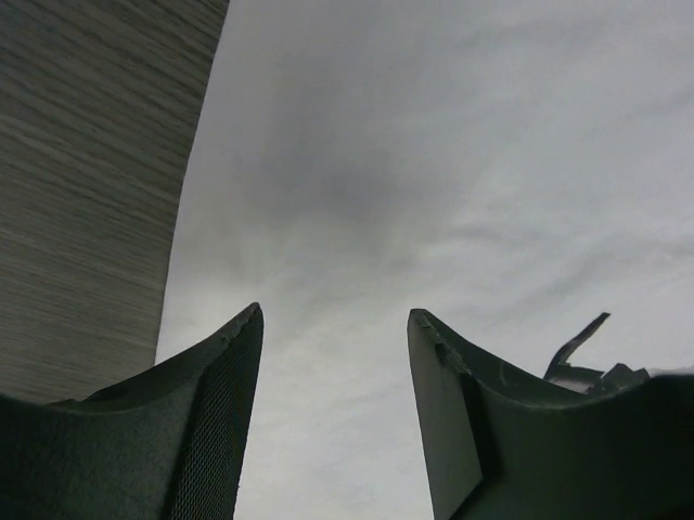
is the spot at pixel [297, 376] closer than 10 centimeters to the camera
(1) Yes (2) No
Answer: 2
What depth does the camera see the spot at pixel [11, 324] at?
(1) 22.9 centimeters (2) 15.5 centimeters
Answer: 2
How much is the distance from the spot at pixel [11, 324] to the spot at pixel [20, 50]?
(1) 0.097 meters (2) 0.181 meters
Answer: 1
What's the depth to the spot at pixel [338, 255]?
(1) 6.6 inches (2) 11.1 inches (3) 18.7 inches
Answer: 1
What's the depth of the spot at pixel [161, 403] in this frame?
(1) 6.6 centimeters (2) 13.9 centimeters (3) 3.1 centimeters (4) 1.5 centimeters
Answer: 1
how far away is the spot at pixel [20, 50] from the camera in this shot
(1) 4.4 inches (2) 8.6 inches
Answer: 1
